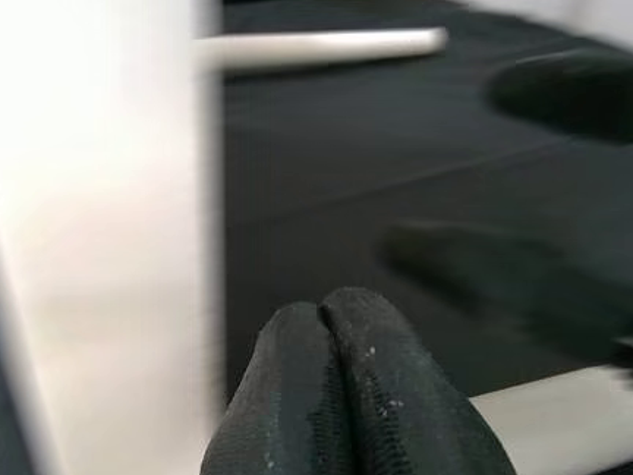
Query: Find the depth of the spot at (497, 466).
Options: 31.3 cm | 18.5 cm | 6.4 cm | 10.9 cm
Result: 6.4 cm
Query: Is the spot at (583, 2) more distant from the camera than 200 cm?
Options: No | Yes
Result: No
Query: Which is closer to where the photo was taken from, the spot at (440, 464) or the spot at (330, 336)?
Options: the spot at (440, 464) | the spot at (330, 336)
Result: the spot at (440, 464)
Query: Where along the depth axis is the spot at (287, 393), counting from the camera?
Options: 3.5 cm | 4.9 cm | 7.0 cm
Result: 7.0 cm
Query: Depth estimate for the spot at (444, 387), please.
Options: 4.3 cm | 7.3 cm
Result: 7.3 cm
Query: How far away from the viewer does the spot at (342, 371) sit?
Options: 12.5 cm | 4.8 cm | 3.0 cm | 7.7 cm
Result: 7.7 cm
